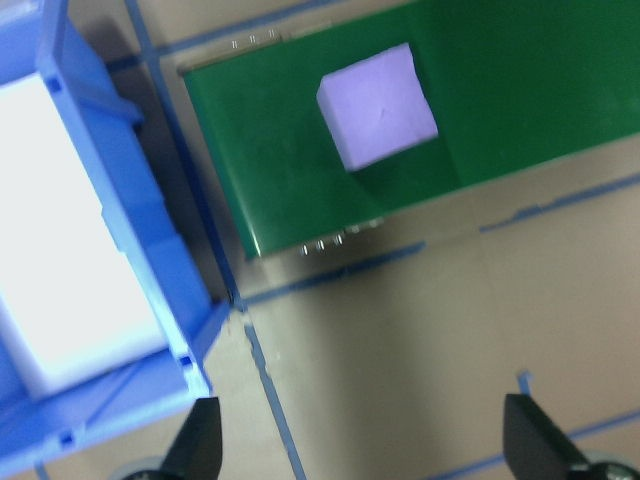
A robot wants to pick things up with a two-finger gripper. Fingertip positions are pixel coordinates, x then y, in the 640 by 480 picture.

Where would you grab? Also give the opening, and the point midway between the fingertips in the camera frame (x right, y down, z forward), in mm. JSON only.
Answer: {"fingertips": [[317, 133], [430, 85]], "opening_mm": 90, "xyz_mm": [37, -97, 341]}

